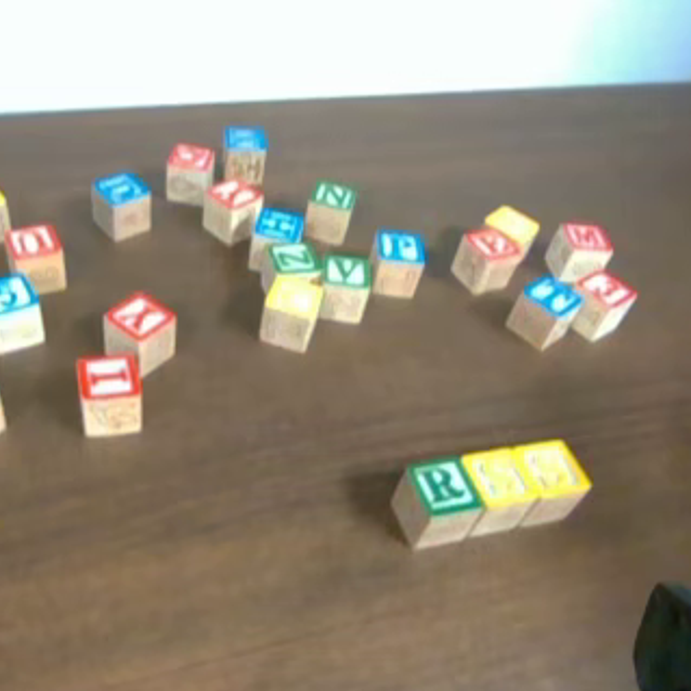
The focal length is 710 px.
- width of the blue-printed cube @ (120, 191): 4.1 cm
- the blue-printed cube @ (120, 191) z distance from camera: 47.7 cm
